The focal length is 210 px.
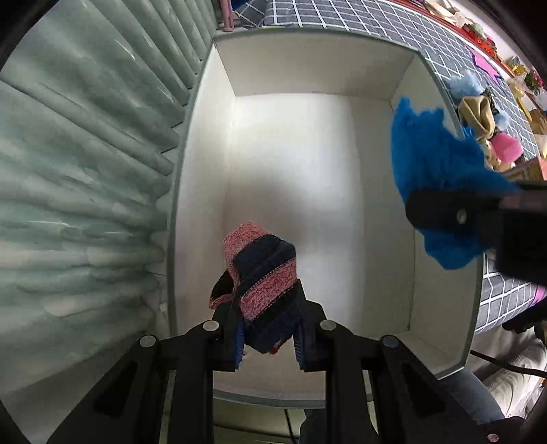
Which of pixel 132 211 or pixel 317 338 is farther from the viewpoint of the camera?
pixel 132 211

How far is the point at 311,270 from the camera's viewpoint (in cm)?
18.9

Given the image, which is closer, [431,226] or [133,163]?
[431,226]

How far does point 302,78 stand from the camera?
0.180 m

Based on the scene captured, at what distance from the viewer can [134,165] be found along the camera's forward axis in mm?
549

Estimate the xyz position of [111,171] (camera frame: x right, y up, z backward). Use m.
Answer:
(-0.464, 0.181, -0.474)

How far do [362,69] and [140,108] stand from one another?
677 mm

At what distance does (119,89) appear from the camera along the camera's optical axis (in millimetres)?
394

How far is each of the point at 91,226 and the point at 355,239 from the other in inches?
24.90

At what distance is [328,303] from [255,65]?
0.245 m

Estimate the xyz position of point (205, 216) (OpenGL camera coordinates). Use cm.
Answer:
(-5.1, 1.3, -16.5)

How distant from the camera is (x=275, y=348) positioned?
0.085m

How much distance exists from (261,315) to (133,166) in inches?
26.54

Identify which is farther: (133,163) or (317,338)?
(133,163)

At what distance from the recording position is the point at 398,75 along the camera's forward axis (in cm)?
15.1

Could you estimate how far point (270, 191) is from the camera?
20.0cm

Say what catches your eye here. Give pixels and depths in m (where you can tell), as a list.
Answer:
- white box (211, 143)
- striped sock (263, 269): 0.098 m

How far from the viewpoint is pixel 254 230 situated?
4.65 inches
